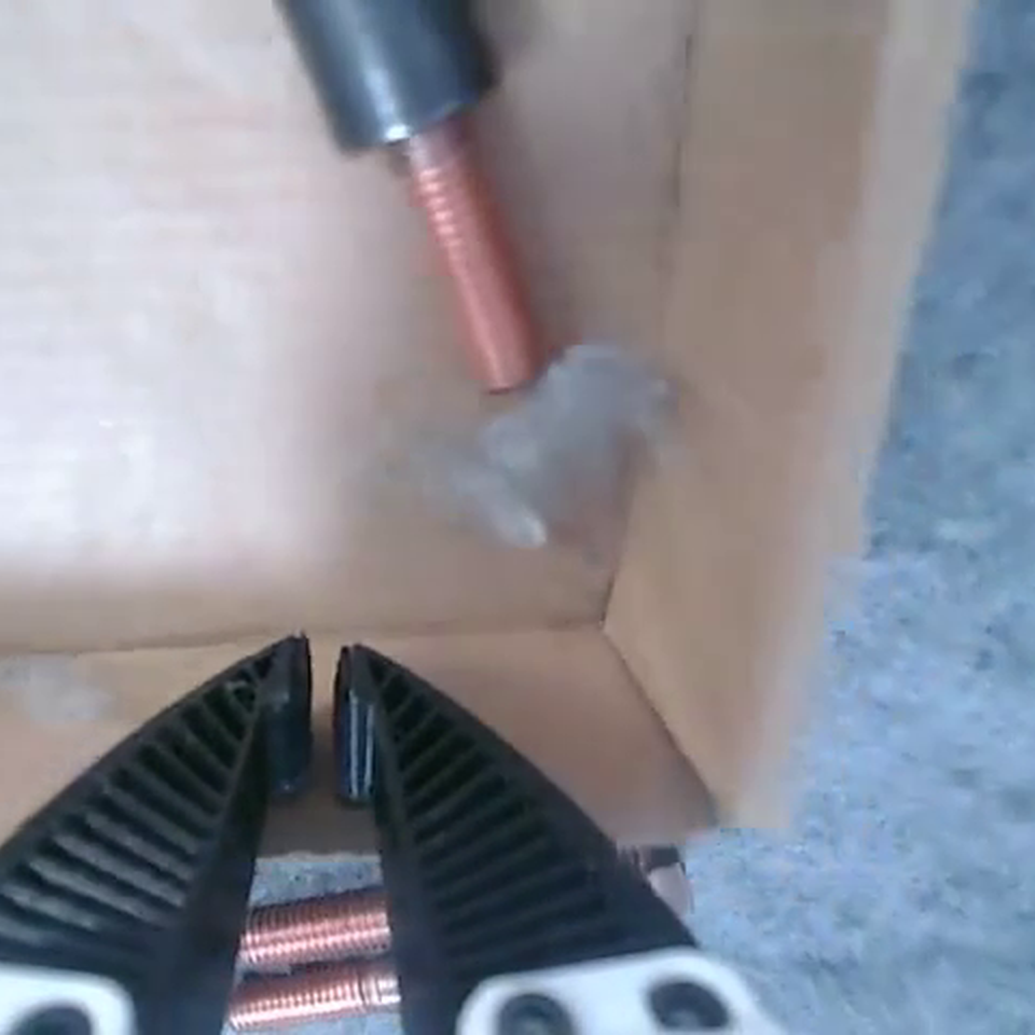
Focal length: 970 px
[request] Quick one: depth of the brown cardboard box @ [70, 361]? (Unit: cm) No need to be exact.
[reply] Depth: 13 centimeters.
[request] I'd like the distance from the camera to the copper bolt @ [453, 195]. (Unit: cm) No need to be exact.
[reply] It's 11 centimeters away.
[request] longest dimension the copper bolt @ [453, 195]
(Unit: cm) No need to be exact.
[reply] close to 3 centimeters
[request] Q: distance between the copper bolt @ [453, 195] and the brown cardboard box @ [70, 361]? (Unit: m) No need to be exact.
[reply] approx 0.05 meters
